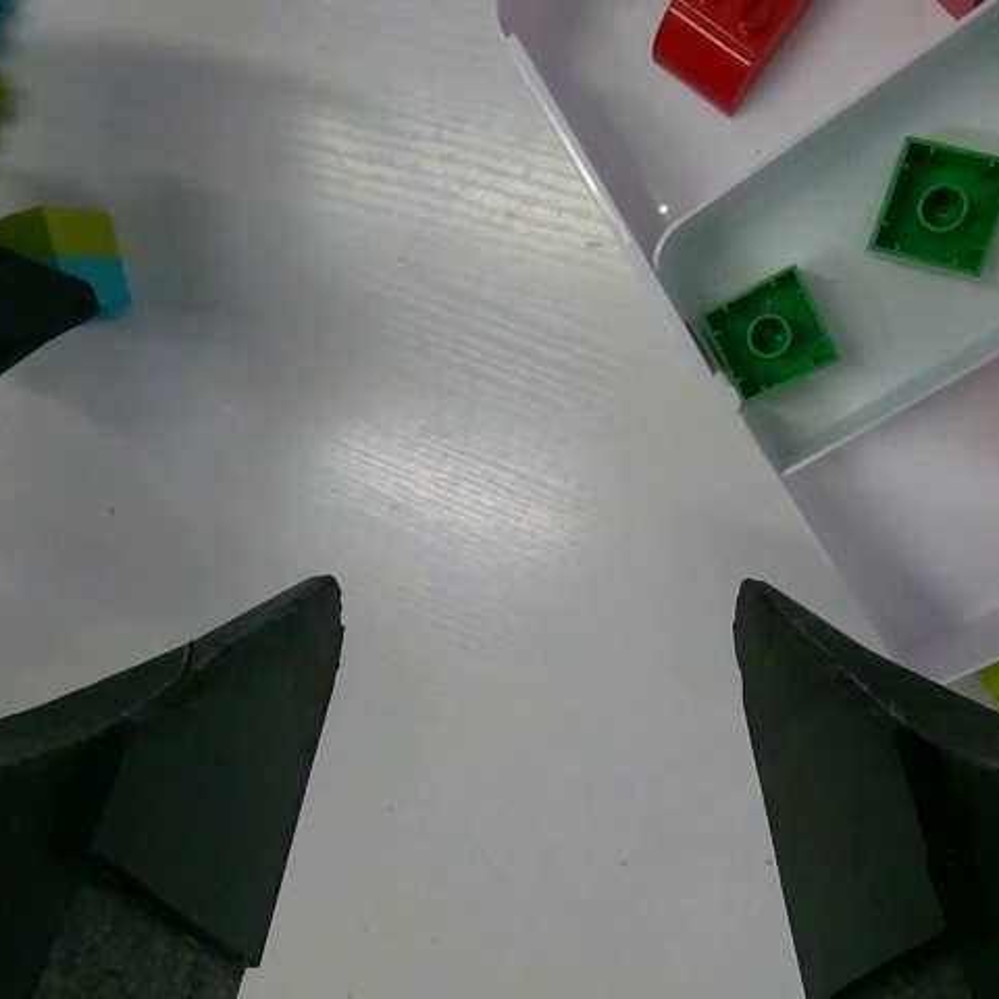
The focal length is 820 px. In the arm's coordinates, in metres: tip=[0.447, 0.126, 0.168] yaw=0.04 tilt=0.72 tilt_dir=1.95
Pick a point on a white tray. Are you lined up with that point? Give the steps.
White tray: at (860, 521)
Going straight down, the gripper lands at: (674, 465)
Gap right in the picture: about 0.063 m
Gap up in the picture: about -0.016 m
Picture right, in the arm's axes = (cos(yaw), sin(yaw)) = (cos(0.04), sin(0.04)) = (0.999, 0.040)
Picture up, in the arm's axes = (-sin(yaw), cos(yaw)) = (-0.040, 0.999)
Move = gap right * picture right + gap up * picture up = 0.063 * (0.999, 0.040) + (-0.016) * (-0.040, 0.999) = (0.064, -0.013) m
Goal = tip + move = (0.447, 0.126) + (0.064, -0.013) = (0.511, 0.113) m
Distance to move = sqrt(0.064^2 + (-0.013)^2) = 0.065 m
Lined up (within 0.02 m)? 0.065 >= 0.02, so no
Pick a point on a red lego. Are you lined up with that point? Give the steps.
Red lego: at (725, 42)
Going straight down, the gripper lands at: (674, 465)
Gap right in the picture: about 0.015 m
Gap up in the picture: about 0.131 m
Picture right, in the arm's axes = (cos(yaw), sin(yaw)) = (cos(0.04), sin(0.04)) = (0.999, 0.040)
Picture up, in the arm's axes = (-sin(yaw), cos(yaw)) = (-0.040, 0.999)
Move = gap right * picture right + gap up * picture up = 0.015 * (0.999, 0.040) + 0.131 * (-0.040, 0.999) = (0.010, 0.131) m
Goal = tip + move = (0.447, 0.126) + (0.010, 0.131) = (0.457, 0.257) m
Distance to move = sqrt(0.010^2 + 0.131^2) = 0.131 m
Lined up (within 0.02 m)? 0.131 >= 0.02, so no
